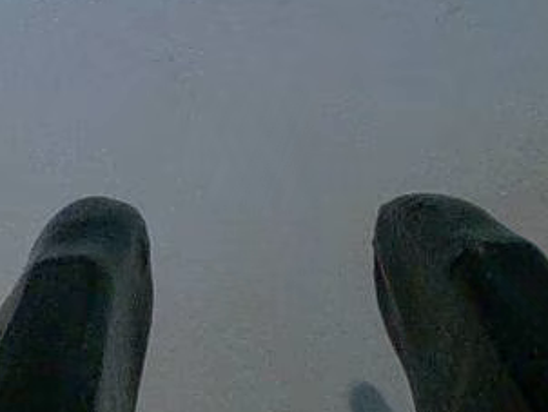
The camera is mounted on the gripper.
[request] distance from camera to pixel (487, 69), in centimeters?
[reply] 22.1
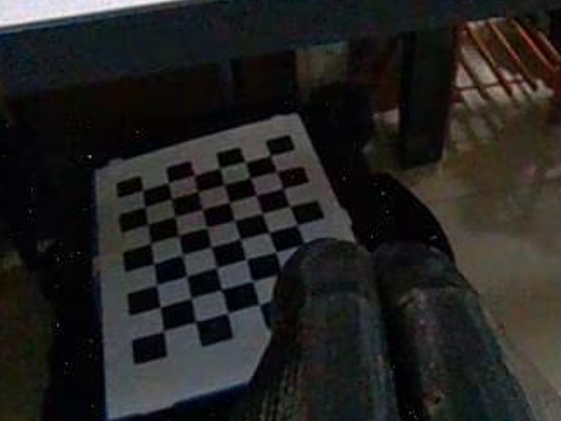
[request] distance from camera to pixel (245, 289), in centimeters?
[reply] 71.5
